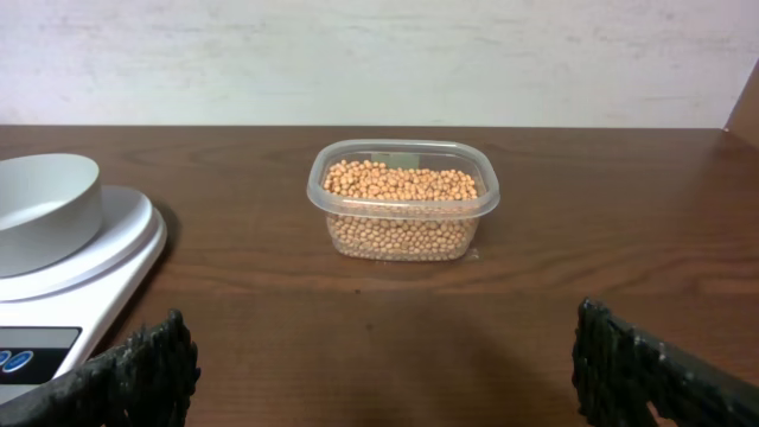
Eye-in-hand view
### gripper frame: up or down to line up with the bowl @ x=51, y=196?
down

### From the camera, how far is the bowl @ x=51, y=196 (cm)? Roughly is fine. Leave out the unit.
33

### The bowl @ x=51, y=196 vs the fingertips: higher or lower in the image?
higher

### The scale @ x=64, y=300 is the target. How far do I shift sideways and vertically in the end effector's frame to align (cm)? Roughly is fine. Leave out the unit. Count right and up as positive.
(-23, -10)

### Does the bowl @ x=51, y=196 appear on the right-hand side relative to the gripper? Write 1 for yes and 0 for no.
0

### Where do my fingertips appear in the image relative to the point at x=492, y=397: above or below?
above

